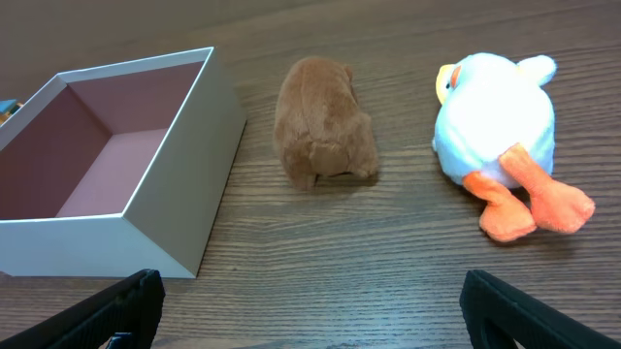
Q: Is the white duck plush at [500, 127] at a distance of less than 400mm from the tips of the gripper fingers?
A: Yes
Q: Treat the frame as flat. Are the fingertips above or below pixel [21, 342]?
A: Above
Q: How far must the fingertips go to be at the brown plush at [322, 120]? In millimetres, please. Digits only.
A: 155
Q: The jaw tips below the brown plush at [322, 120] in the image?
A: Yes
